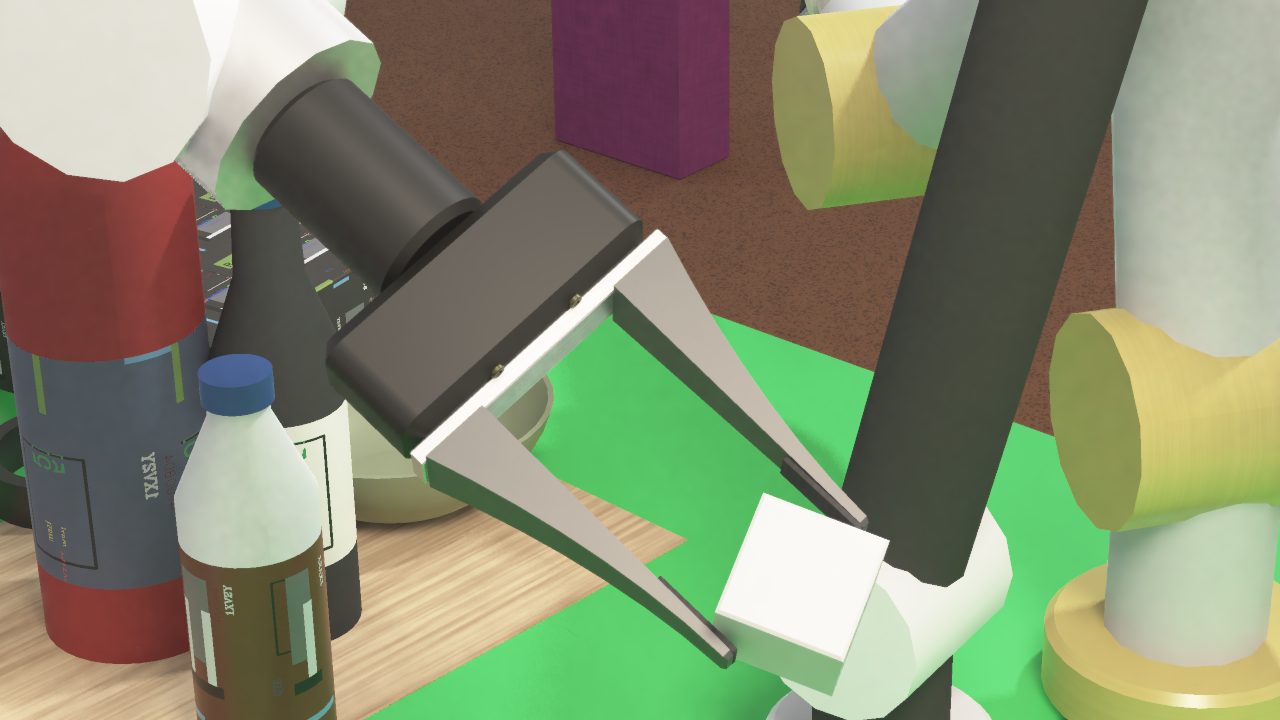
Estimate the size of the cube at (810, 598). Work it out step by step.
Real size ≈ 4.1 cm
Opposite edges: (732, 569), (861, 618)
Size in the image = sqrt((861 - 732)^2 + (618 - 569)^2) = 138 px
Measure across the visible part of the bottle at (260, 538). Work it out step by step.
Real size ≈ 5.8 cm
Opposite edges: (179, 545), (321, 533)
Size in the image = sqrt((321 - 179)^2 + (545 - 533)^2) = 143 px
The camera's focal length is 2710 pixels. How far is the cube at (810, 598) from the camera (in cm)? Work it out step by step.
Depth = focal length * real size / size in the image = 2710 * 4.1 / 138 = 80.5 cm
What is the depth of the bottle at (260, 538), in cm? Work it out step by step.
Depth = focal length * real size / size in the image = 2710 * 5.8 / 143 = 109.9 cm
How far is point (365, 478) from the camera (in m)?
1.290
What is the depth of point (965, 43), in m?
1.193
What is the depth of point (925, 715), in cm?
109.5
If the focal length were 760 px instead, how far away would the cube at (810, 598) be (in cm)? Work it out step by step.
Depth = focal length * real size / size in the image = 760 * 4.1 / 138 = 22.6 cm
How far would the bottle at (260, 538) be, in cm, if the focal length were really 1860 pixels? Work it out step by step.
Depth = focal length * real size / size in the image = 1860 * 5.8 / 143 = 75.4 cm
